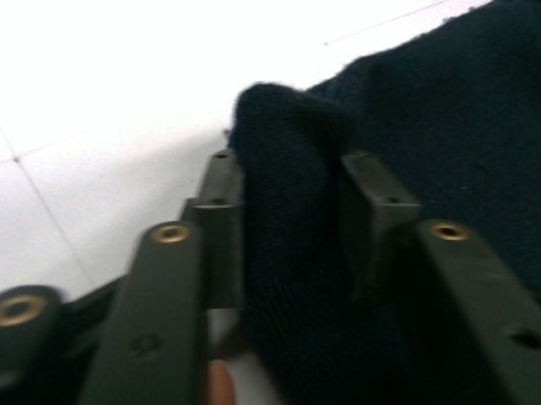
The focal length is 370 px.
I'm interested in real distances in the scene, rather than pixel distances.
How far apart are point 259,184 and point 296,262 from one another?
0.073ft

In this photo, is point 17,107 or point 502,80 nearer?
point 17,107

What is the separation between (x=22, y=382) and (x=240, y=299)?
46mm

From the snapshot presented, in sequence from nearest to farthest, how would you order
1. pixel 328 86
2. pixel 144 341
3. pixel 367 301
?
pixel 144 341 < pixel 367 301 < pixel 328 86

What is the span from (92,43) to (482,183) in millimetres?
144

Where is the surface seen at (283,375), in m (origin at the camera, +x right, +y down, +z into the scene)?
(0.003, 0.042, 0.088)

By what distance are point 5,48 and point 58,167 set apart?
4.7 centimetres

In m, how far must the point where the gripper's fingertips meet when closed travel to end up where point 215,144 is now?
0.029

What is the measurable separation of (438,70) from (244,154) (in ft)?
0.292

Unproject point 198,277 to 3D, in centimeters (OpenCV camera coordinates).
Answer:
(-1.2, 1.3, 6.4)

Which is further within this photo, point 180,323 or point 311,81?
point 311,81

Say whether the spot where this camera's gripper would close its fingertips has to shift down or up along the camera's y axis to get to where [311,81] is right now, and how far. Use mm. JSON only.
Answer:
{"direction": "up", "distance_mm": 43}

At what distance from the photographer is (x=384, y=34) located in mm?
173

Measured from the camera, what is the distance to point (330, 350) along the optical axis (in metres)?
0.090

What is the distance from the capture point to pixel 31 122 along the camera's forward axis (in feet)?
0.348

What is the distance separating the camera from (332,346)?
0.294 feet

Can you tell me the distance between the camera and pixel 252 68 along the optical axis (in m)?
0.139

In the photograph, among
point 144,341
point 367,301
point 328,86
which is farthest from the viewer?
point 328,86

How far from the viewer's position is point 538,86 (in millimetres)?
156

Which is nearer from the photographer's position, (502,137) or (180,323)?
(180,323)

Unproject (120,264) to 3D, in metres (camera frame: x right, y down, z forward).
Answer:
(-0.039, 0.016, 0.096)

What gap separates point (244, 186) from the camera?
94mm

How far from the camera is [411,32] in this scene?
0.592ft

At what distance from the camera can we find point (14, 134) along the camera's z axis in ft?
0.339

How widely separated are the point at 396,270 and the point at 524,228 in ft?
0.236

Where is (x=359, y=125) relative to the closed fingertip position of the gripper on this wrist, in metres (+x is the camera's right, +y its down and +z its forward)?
(0.025, -0.021, 0.014)

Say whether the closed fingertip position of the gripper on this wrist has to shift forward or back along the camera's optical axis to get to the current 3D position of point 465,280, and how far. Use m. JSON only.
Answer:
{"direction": "back", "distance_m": 0.045}
